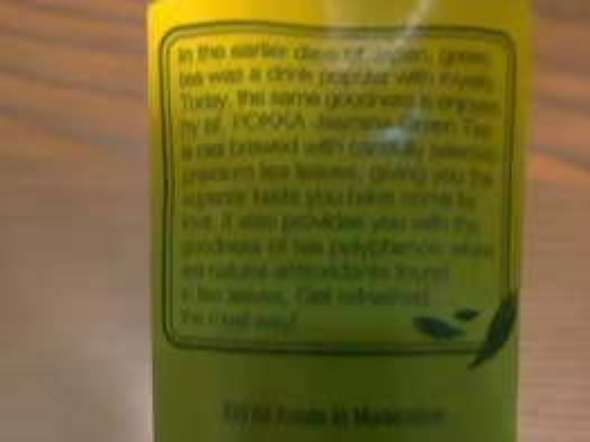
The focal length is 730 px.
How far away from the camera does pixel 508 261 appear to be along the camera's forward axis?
0.225 feet

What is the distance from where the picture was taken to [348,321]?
64 mm

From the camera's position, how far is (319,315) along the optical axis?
6.5 cm

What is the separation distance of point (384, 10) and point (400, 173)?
15 millimetres

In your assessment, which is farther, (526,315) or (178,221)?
(526,315)

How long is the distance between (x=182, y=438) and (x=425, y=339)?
2.5 centimetres

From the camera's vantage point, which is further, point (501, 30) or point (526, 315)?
point (526, 315)

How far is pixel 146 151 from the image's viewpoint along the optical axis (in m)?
0.264

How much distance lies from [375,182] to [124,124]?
0.690 ft

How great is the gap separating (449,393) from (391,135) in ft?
0.079

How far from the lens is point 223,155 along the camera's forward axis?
0.067 m

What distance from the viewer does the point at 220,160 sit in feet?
0.219

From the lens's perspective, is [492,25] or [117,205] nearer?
[492,25]

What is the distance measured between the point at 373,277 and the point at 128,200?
21.1 centimetres

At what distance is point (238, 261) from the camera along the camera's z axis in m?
0.066

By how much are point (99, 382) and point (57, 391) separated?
0.017m

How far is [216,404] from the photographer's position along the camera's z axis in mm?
67

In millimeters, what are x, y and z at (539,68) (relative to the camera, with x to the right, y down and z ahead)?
(84, -52, 250)

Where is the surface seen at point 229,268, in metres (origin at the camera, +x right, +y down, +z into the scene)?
(-0.006, 0.004, 0.066)

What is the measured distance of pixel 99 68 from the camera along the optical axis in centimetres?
26.0

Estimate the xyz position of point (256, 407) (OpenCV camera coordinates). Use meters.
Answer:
(-0.003, 0.017, 0.065)
